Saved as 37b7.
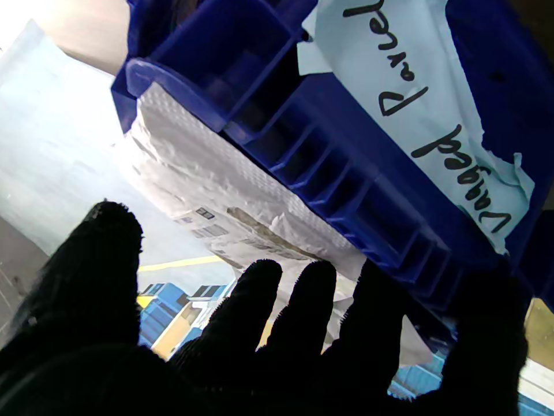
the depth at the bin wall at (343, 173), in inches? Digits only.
3.9
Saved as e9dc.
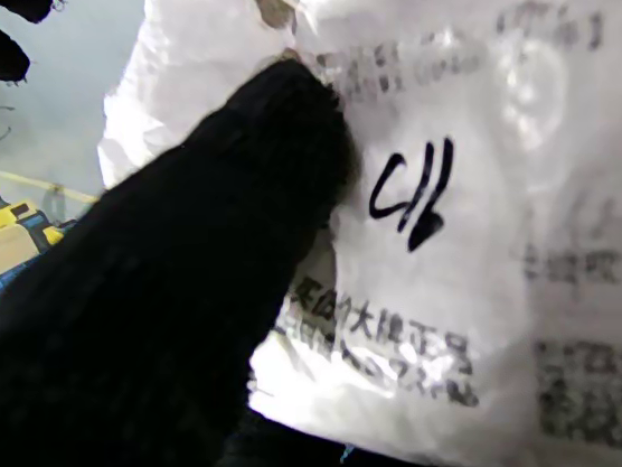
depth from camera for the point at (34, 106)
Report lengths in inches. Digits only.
26.7
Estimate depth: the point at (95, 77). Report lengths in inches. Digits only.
27.2
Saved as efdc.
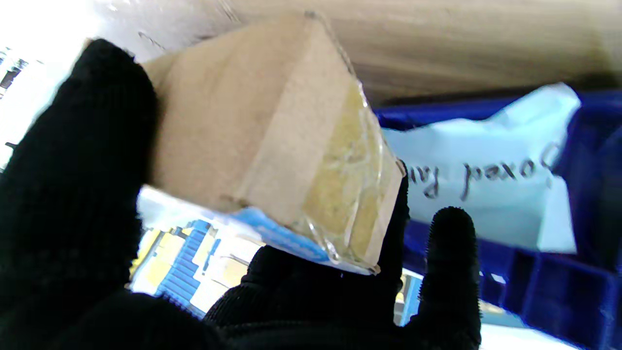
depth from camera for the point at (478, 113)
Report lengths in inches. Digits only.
7.5
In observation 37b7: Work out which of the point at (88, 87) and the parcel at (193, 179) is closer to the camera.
parcel at (193, 179)
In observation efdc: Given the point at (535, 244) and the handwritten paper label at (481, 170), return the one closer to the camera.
point at (535, 244)
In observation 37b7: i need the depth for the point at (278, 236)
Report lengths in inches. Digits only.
4.9
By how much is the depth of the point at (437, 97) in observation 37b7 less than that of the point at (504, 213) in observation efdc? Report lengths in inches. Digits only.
2.4
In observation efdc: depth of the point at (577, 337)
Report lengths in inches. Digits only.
4.9
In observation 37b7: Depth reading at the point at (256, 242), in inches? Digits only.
5.3
